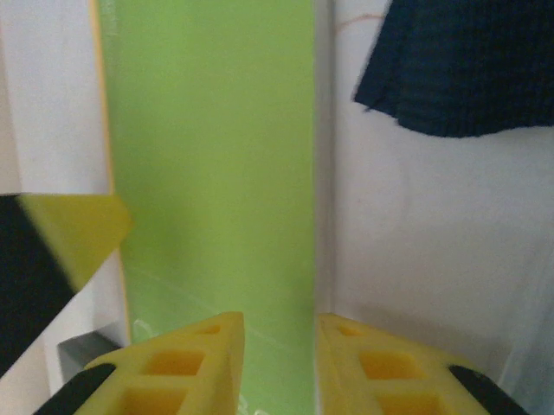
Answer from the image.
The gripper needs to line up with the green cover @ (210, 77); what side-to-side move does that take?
Around 25 millimeters to the left.
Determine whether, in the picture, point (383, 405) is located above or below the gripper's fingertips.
In the picture, point (383, 405) is below the gripper's fingertips.
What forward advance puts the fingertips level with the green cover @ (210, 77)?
The green cover @ (210, 77) is 62 millimeters ahead.
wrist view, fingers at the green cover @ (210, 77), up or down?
The answer is up.
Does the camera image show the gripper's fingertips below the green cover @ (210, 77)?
Yes.
